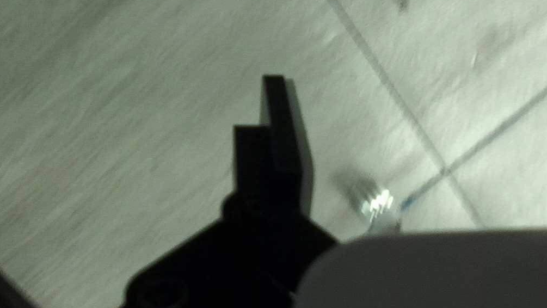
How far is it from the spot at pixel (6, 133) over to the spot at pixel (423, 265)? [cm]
35 cm.
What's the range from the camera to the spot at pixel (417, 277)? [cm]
8 cm.
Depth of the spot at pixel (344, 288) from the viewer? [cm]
8 cm.
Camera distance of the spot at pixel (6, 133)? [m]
0.37 m.
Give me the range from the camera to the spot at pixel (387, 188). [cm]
46 cm.
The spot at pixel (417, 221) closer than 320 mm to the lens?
No.
